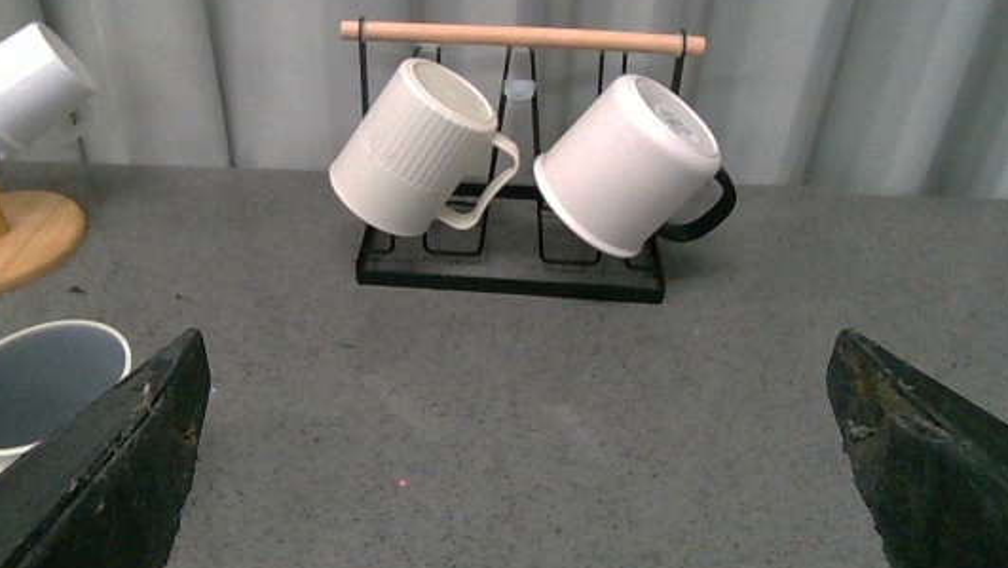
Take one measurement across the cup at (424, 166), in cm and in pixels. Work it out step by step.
Real span ≈ 11.5 cm
Edge pixels: (381, 228), (478, 89)
Apparent span = sqrt((478 - 381)^2 + (228 - 89)^2) = 169 px
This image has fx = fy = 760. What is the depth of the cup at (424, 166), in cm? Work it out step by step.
Depth = focal length * real span / apparent span = 760 * 11.5 / 169 = 51.7 cm
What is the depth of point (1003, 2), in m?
0.612
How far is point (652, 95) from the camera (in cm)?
48.4
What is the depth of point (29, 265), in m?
0.565
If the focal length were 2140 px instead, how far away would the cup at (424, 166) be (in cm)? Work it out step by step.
Depth = focal length * real span / apparent span = 2140 * 11.5 / 169 = 145.6 cm
